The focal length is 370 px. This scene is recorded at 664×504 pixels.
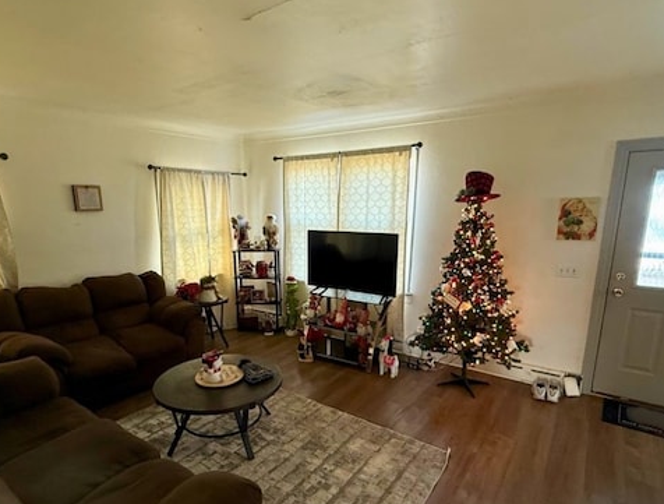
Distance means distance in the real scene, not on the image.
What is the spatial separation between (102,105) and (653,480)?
198 inches

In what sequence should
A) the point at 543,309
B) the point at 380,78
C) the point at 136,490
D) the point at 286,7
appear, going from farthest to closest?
the point at 543,309
the point at 380,78
the point at 286,7
the point at 136,490

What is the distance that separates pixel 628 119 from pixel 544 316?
1665mm

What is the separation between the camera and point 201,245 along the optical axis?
4.55 metres

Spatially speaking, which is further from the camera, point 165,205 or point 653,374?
point 165,205

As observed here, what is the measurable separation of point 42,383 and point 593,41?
374cm

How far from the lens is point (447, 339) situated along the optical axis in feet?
11.0

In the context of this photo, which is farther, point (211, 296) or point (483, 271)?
point (211, 296)

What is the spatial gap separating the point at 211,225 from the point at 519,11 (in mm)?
3747

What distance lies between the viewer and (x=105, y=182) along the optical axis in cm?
373

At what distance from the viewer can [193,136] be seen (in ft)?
14.8

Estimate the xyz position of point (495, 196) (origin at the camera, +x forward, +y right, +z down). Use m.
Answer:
(3.25, 1.35, -0.45)

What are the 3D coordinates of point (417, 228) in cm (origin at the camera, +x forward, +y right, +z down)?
(402, 88, -23)

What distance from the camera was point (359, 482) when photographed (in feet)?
7.10

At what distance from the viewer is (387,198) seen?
412 cm

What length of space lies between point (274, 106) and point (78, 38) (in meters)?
1.76

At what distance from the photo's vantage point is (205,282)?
422 cm

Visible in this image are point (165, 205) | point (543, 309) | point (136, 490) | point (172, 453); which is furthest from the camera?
point (165, 205)

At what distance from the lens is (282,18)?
1.88 meters

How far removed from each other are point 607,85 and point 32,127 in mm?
4780

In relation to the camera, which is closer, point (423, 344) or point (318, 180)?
point (423, 344)

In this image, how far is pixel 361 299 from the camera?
4.02 meters

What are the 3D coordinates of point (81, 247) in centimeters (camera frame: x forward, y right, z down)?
(356, -253, -3)
